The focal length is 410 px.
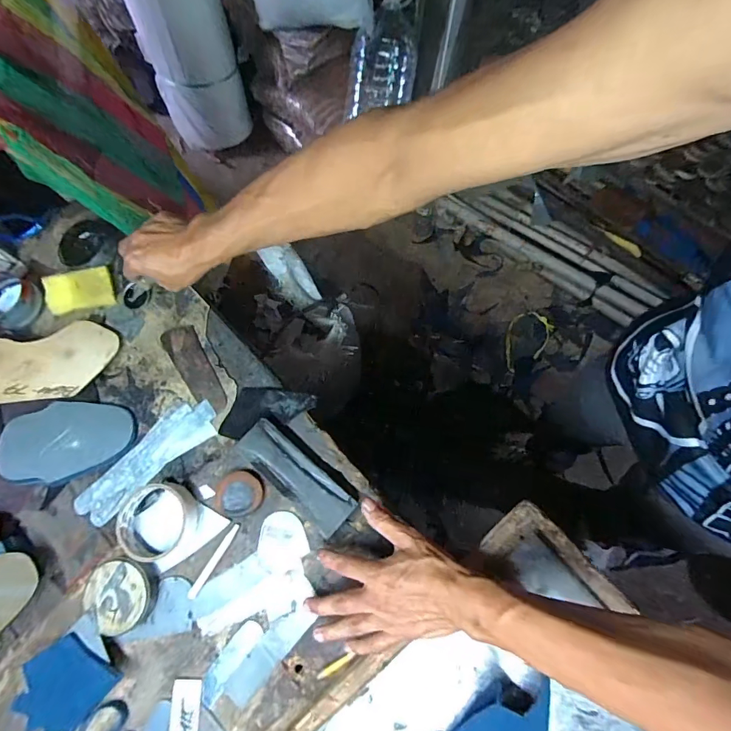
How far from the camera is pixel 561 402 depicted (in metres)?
1.300

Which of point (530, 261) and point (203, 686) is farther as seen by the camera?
point (530, 261)

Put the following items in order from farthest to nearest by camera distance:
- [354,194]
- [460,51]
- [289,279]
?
[460,51] → [289,279] → [354,194]

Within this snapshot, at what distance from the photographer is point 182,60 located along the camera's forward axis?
1.350 m

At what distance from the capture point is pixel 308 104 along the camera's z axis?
1437 mm

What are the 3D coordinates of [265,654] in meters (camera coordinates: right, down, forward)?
(-0.108, 0.311, 0.442)

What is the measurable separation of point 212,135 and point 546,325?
1.447 m

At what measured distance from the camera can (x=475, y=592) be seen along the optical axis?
1.135ft

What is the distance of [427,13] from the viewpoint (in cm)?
121.3

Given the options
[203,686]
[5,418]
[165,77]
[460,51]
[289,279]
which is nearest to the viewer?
[203,686]

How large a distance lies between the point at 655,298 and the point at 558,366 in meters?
0.363

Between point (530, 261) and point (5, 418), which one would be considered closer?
point (5, 418)

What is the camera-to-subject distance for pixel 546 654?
0.976 ft

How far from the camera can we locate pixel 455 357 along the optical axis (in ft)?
4.537

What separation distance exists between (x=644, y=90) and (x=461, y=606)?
0.372m

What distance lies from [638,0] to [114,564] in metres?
0.612

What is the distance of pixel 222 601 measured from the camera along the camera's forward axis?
45.8 cm

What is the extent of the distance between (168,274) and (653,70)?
17.28 inches

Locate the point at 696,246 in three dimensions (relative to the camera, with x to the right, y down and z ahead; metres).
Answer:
(0.995, -0.358, 1.238)

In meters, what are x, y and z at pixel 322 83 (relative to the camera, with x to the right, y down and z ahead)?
(-0.147, -0.957, 1.394)

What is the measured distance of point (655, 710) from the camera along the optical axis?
0.807ft

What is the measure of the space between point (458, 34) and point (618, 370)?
3.627ft

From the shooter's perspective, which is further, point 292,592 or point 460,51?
point 460,51
